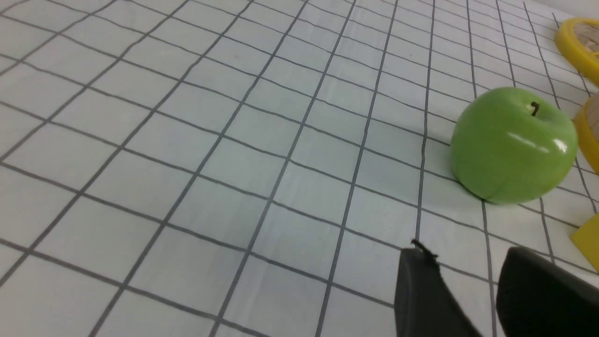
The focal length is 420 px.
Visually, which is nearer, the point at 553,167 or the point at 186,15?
the point at 553,167

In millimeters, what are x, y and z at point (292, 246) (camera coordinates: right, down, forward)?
(-6, 42, 243)

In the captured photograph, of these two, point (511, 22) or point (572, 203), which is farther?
point (511, 22)

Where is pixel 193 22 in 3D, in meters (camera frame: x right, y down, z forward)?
(-0.096, -0.133, 0.373)

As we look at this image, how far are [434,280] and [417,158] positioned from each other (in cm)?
23.8

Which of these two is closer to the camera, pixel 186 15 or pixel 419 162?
pixel 419 162

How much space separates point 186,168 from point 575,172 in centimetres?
32.7

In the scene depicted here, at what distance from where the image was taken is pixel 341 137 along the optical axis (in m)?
0.32

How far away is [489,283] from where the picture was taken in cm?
26.1

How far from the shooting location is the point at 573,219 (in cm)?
32.5

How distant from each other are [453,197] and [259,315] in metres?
0.17

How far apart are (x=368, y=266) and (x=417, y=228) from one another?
1.98 inches

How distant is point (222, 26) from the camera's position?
381 mm

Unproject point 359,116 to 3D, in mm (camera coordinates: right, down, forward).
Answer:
(46, -47, 344)

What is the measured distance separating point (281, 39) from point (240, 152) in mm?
159

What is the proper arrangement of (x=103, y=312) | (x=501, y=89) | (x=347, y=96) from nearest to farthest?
(x=103, y=312)
(x=501, y=89)
(x=347, y=96)

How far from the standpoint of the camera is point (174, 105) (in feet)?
0.97

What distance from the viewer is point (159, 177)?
0.828 feet

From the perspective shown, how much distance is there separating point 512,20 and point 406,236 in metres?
0.46

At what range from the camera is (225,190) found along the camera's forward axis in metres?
0.26

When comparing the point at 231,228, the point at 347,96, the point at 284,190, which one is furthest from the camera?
the point at 347,96

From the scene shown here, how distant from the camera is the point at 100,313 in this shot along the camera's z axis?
0.19m

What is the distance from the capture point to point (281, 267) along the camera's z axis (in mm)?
233
